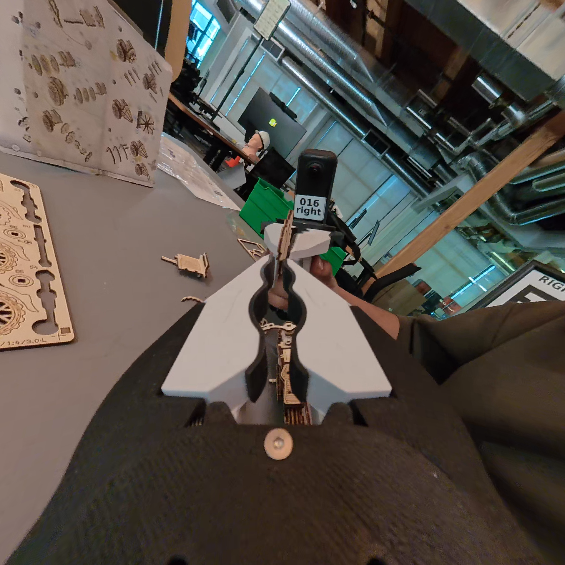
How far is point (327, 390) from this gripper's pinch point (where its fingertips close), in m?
0.10

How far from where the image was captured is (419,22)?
307.7 centimetres

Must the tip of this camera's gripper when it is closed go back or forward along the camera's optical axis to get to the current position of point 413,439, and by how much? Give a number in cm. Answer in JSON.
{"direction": "back", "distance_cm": 9.8}

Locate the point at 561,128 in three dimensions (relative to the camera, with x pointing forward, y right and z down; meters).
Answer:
(2.136, 2.512, -1.388)

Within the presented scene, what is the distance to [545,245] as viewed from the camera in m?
3.10

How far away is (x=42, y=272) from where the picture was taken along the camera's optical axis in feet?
0.52

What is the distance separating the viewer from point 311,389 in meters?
0.07

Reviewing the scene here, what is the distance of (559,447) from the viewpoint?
0.617 ft

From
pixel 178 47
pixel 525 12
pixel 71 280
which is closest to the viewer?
pixel 71 280

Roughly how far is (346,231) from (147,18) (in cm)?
159.6

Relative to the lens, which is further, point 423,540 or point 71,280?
point 71,280

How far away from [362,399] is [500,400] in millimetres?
280

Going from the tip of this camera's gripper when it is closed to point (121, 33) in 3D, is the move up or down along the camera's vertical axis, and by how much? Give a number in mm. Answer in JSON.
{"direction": "up", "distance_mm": 258}

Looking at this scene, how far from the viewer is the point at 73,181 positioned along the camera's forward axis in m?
0.25

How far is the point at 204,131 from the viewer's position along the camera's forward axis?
2.35m

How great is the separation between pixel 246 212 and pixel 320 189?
13.23 inches

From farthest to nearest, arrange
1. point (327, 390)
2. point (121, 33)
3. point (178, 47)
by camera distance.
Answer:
point (178, 47)
point (121, 33)
point (327, 390)

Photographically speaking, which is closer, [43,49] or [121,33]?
[43,49]

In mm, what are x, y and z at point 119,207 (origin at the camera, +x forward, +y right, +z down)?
(273, -188, -87)

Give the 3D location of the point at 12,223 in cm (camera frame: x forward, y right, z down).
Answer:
(16.7, -19.0, -4.2)

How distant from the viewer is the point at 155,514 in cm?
4.1

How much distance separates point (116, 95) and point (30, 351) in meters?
0.30

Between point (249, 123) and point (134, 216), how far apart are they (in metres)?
3.85

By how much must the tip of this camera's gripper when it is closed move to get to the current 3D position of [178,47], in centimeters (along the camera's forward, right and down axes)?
(19.5, -15.2, -33.0)

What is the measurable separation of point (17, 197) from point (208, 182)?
469 mm

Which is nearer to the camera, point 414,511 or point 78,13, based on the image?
point 414,511

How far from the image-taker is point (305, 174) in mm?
282
